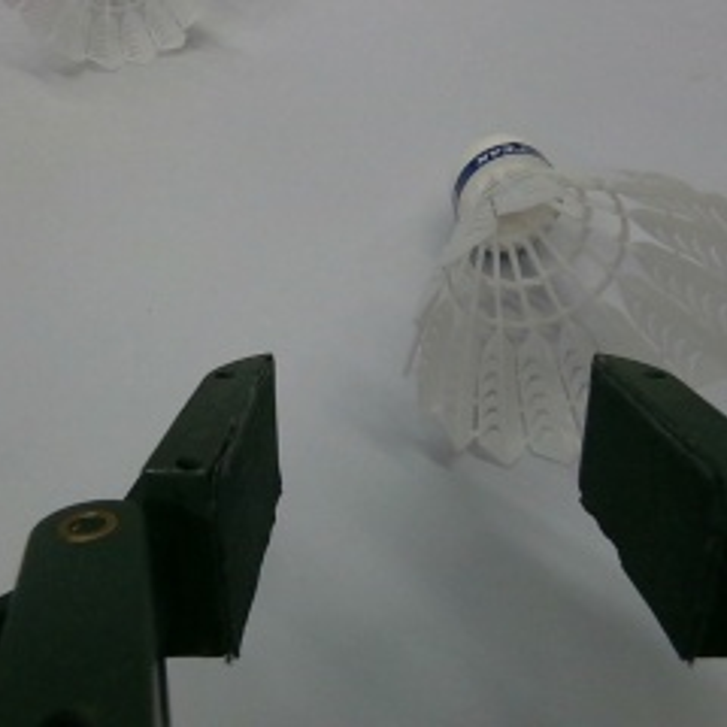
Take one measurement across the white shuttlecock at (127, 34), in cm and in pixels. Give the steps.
Real size ≈ 5.5 cm
Edge pixels: (34, 34), (186, 34)
Size in the image = 186 − 34 = 152 px
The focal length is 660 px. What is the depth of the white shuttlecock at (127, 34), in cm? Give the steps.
Depth = focal length × real size / size in the image = 660 × 5.5 / 152 = 23.9 cm
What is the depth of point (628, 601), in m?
0.121
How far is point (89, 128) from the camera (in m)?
0.206
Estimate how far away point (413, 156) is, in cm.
19.4
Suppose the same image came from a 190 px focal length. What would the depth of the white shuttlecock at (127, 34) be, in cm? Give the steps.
Depth = focal length × real size / size in the image = 190 × 5.5 / 152 = 6.9 cm
